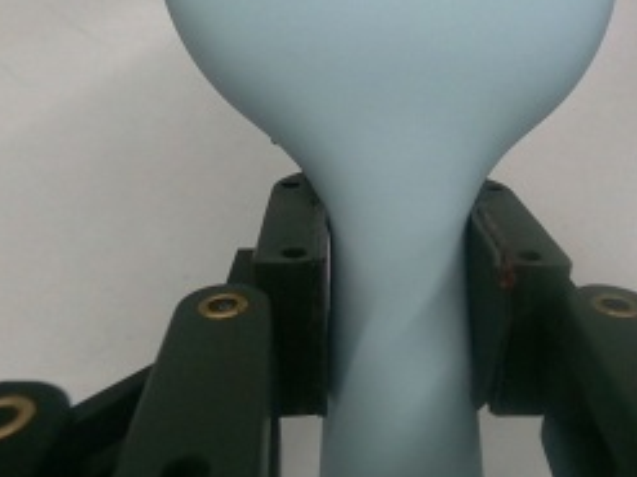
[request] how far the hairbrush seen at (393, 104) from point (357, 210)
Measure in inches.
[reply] 0.7 inches
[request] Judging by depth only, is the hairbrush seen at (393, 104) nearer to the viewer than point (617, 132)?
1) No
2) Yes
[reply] 2
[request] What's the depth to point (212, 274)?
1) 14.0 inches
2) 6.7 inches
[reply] 2
